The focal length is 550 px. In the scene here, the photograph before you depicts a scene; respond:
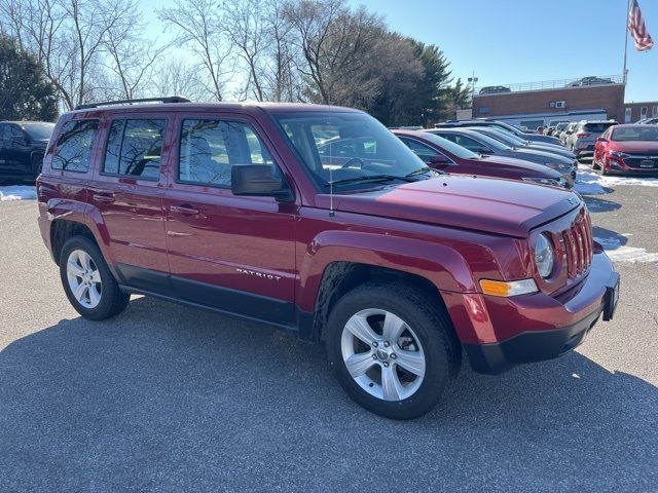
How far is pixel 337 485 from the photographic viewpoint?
2.75 m

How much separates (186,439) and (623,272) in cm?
515

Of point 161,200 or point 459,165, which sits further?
point 459,165

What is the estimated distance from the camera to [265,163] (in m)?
3.68

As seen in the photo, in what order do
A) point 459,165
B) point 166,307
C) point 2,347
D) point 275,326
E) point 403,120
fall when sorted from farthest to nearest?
point 403,120
point 459,165
point 166,307
point 2,347
point 275,326

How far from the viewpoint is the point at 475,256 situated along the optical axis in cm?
289

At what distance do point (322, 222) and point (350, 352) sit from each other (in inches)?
32.9

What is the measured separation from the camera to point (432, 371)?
3.11 m

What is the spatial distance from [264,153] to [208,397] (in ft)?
5.50

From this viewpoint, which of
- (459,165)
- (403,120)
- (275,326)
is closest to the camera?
(275,326)

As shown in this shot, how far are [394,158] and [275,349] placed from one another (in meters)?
1.78

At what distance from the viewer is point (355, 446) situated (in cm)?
307

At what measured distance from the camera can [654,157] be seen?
1418 cm

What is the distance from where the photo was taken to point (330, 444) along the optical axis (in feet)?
10.1

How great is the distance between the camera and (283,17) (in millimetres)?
32719

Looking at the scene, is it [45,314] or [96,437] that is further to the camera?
[45,314]

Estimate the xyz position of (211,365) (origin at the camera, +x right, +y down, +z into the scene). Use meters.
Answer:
(-0.88, 0.89, 4.10)

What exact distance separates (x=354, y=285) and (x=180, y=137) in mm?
1773

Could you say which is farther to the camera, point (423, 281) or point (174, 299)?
point (174, 299)

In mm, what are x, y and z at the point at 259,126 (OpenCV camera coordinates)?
(-474, -818, 3736)

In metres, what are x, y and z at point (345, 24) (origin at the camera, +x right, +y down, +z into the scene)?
(1.13, -14.83, 36.47)

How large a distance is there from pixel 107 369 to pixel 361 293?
2.09 metres

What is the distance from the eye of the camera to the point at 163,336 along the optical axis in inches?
184
